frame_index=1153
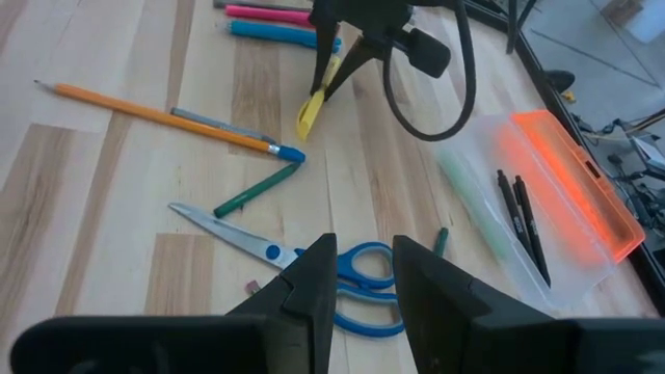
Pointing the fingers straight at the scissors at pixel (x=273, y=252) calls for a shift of 5.5 cm to the left and 7.6 cm down.
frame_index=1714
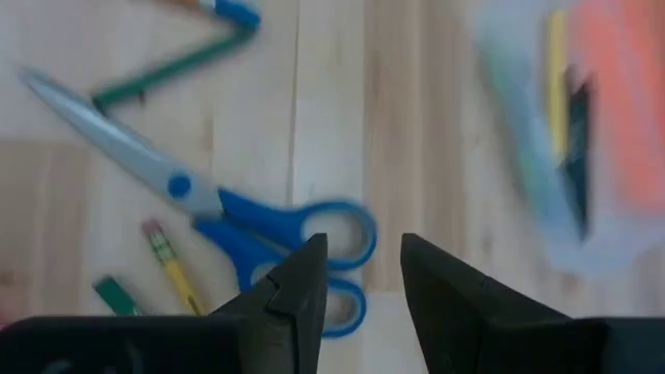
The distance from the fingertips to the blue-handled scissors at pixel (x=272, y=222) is 7.5 cm.
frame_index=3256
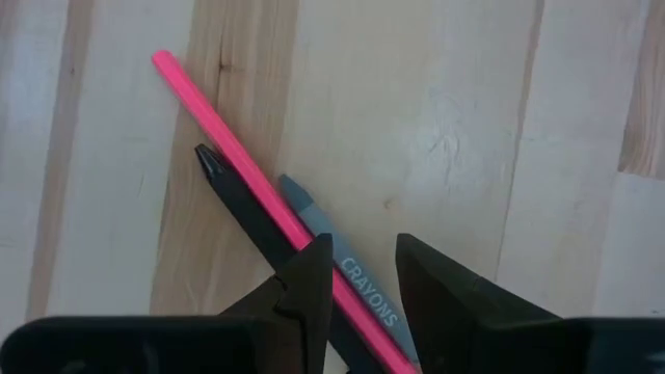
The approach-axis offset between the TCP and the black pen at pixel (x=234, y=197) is 1.9 cm.
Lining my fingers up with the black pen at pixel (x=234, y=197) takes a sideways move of 4.7 cm to the left.
